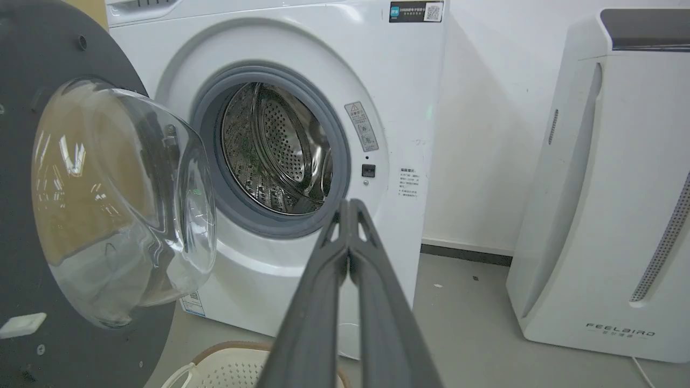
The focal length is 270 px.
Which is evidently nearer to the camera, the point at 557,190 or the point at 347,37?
the point at 347,37

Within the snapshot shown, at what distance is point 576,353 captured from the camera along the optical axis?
62.8 cm

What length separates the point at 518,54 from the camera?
2.348 ft

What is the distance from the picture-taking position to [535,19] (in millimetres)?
677

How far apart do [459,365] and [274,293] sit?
0.470 metres

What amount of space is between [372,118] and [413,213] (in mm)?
164

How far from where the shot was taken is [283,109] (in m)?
0.841

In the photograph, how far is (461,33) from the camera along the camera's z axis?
734 millimetres

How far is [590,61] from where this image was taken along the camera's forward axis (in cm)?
45.5

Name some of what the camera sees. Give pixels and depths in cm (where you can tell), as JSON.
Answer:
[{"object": "machine", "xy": [301, 80], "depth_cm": 42.7}, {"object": "door", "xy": [118, 199]}]

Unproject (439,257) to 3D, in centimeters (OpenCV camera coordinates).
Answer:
(36.2, 25.3, 100.9)

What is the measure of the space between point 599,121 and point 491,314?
0.569 metres

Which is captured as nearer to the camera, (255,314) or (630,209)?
(630,209)

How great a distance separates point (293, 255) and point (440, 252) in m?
0.648

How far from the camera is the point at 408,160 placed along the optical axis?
0.401 m

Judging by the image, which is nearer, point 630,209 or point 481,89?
point 630,209

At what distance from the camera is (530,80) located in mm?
728

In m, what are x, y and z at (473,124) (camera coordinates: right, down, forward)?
(0.394, -0.205, 0.811)
